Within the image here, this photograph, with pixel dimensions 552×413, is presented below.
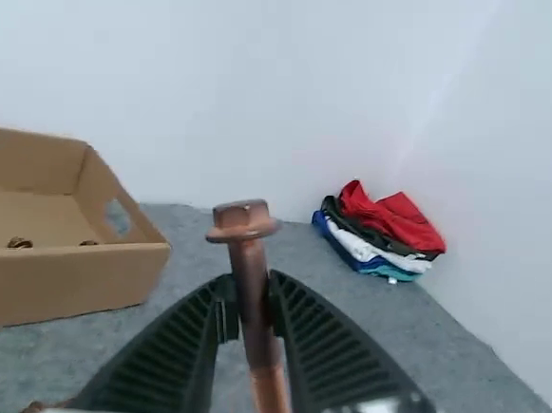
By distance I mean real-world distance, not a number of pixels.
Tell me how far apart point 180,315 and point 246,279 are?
0.021 m

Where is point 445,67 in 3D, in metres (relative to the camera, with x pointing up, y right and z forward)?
(0.234, 0.286, 0.731)

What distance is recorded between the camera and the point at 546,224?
2.033 feet

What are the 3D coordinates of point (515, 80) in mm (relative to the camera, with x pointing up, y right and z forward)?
(196, 372, 672)

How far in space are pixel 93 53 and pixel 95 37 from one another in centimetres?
1.6

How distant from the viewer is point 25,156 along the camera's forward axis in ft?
1.399

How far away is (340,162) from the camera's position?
72.5 cm

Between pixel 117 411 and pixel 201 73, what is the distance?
479 millimetres

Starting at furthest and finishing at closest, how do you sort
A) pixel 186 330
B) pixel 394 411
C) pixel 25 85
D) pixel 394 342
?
pixel 394 342
pixel 25 85
pixel 186 330
pixel 394 411

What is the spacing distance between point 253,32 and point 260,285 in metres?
0.461

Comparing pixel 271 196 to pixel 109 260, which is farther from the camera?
pixel 271 196

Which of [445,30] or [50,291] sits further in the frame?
[445,30]

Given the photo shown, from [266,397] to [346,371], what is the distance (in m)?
0.055

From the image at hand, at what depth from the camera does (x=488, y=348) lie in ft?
2.160

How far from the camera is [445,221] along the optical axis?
2.409ft

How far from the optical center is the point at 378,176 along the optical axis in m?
0.794

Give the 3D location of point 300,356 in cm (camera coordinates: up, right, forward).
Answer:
(-3.1, 0.5, 8.8)

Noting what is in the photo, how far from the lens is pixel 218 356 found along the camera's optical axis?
0.375 m

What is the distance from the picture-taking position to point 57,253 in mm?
291

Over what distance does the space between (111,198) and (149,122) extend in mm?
119

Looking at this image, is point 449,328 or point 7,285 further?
point 449,328

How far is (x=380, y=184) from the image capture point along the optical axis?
810 millimetres

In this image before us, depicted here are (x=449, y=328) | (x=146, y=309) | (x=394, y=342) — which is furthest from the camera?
(x=449, y=328)
